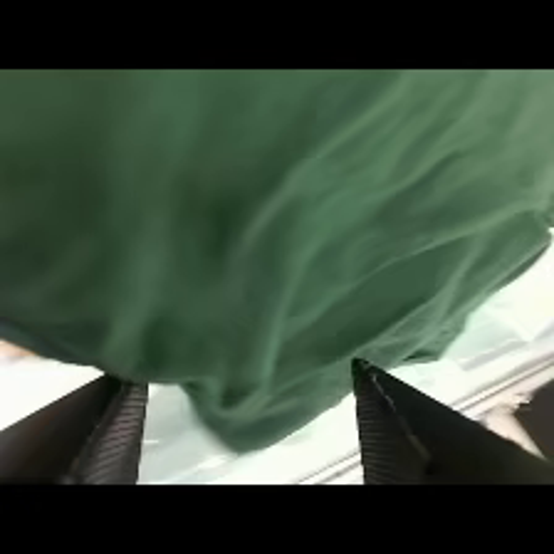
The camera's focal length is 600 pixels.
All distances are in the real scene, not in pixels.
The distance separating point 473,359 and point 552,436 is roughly 19.5 centimeters.
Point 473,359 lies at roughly 41.2 centimeters from the camera.
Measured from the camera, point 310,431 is 31.9 centimeters away.
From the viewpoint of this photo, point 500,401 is 52.2 centimeters away.
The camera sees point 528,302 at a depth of 39.5 centimeters.
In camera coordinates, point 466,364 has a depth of 41.1 centimeters.
